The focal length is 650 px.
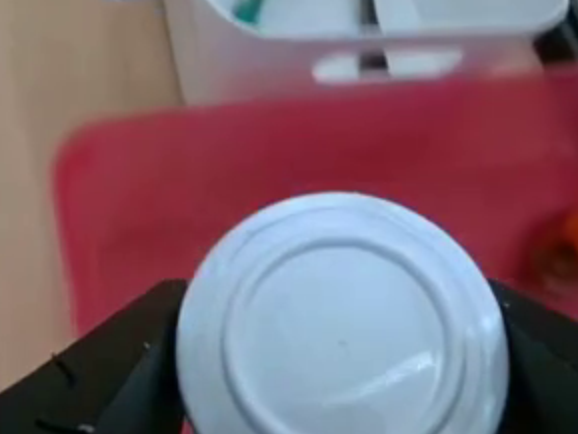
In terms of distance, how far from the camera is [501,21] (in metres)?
0.265

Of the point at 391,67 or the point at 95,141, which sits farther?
the point at 391,67

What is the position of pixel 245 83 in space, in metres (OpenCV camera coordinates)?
(-0.015, -0.046, 0.222)

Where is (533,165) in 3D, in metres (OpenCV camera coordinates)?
(0.113, -0.025, 0.305)

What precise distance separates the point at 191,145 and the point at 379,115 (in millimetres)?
69

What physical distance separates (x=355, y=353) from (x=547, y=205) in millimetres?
242

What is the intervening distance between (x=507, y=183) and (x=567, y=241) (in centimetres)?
5.6

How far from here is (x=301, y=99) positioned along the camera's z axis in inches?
8.13

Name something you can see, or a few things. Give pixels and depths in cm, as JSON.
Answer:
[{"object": "white cap", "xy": [221, 433], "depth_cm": 8.0}]

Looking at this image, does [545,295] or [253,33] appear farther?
[545,295]

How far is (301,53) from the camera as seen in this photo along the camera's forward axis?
0.206 m

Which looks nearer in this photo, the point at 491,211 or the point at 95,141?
the point at 95,141

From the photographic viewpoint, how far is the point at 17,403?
6.4cm

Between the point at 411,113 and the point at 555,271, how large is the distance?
3.42 inches

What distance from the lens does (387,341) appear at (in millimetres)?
85

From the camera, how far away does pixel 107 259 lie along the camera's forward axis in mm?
237

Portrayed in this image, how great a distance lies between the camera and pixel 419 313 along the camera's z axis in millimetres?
86

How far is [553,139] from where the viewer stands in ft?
0.985
